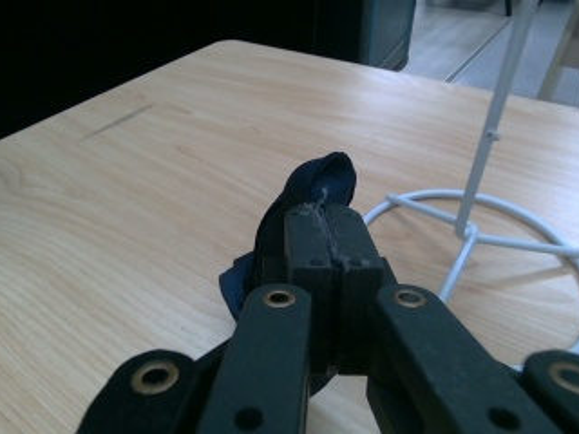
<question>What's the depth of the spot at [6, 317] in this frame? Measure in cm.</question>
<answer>Looks like 22.0 cm.</answer>
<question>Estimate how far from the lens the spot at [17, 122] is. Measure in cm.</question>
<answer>I'd say 85.8 cm.</answer>
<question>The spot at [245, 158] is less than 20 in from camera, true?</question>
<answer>Yes.</answer>
